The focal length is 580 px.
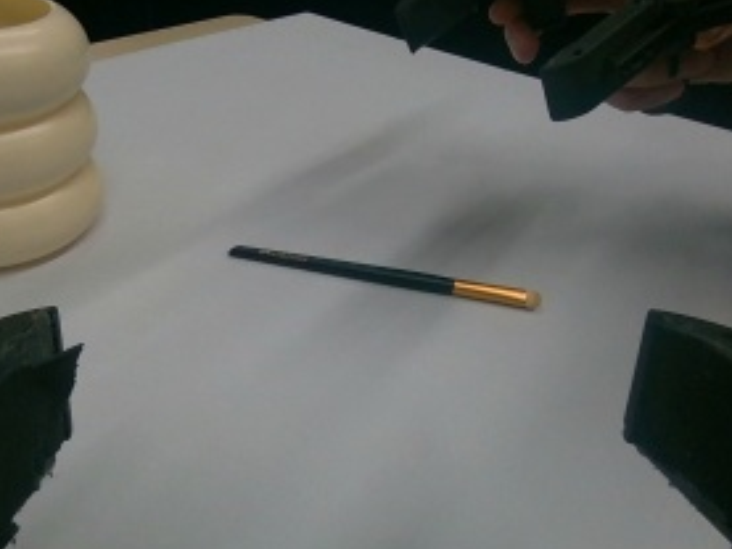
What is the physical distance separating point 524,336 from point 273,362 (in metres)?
0.120

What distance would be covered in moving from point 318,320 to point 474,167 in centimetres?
20.7

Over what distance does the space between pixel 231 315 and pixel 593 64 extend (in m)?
0.167

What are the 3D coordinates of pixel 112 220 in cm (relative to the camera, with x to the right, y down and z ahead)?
(-13.4, -2.9, 29.0)

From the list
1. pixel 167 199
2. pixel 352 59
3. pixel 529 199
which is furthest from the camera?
pixel 352 59

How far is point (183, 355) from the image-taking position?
0.743 feet

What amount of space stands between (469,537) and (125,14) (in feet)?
6.064

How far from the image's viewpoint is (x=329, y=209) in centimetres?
33.7

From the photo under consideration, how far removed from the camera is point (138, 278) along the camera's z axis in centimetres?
25.8

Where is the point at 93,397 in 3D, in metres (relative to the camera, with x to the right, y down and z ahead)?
(-0.101, 0.045, 0.201)

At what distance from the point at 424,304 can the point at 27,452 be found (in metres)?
0.227

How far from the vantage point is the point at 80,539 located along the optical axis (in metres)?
0.160

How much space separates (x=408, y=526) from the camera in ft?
0.617

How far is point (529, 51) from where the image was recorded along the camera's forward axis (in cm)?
29.1

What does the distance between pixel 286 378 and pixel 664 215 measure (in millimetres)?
301

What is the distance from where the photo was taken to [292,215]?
0.324 metres

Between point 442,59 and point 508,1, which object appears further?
point 442,59

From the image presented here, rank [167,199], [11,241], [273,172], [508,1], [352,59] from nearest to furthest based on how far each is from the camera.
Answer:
1. [11,241]
2. [508,1]
3. [167,199]
4. [273,172]
5. [352,59]

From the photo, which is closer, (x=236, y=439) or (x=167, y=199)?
(x=236, y=439)

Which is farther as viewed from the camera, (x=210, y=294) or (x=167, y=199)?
(x=167, y=199)

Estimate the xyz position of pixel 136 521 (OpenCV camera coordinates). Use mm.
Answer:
(-71, 77, 168)

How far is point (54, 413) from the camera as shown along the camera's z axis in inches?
2.87

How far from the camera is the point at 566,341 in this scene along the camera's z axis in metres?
0.280
